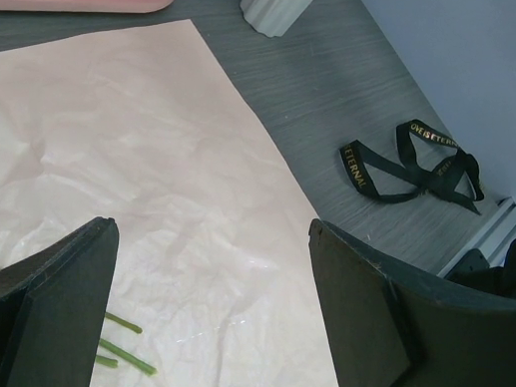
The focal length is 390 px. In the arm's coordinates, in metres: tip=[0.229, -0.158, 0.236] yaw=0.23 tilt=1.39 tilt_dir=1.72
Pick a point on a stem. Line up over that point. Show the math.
Stem: pixel (115, 350)
Spot straight below the gripper: (97, 314)
Offset right in the picture ~ 0.017 m
Offset up in the picture ~ -0.028 m
Picture right, in the arm's axes = (cos(yaw), sin(yaw)) = (cos(0.23), sin(0.23)) = (0.974, 0.228)
Picture up, in the arm's axes = (-sin(yaw), cos(yaw)) = (-0.228, 0.974)
Move = offset right * picture right + offset up * picture up = 0.017 * (0.974, 0.228) + (-0.028) * (-0.228, 0.974) = (0.023, -0.023) m
Goal = tip + move = (0.229, -0.158) + (0.023, -0.023) = (0.252, -0.181) m
Length of the move = sqrt(0.023**2 + (-0.023)**2) = 0.033 m
Lined up before moving (within 0.02 m)? 0.033 >= 0.02, so no
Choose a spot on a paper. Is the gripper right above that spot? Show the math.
Paper: pixel (126, 126)
Spot straight below the gripper: (97, 314)
Offset right in the picture ~ 0.002 m
Offset up in the picture ~ 0.189 m
Picture right, in the arm's axes = (cos(yaw), sin(yaw)) = (cos(0.23), sin(0.23)) = (0.974, 0.228)
Picture up, in the arm's axes = (-sin(yaw), cos(yaw)) = (-0.228, 0.974)
Move = offset right * picture right + offset up * picture up = 0.002 * (0.974, 0.228) + 0.189 * (-0.228, 0.974) = (-0.041, 0.185) m
Goal = tip + move = (0.229, -0.158) + (-0.041, 0.185) = (0.188, 0.027) m
Length of the move = sqrt((-0.041)**2 + 0.185**2) = 0.189 m
Lined up (within 0.02 m)? 0.189 >= 0.02, so no
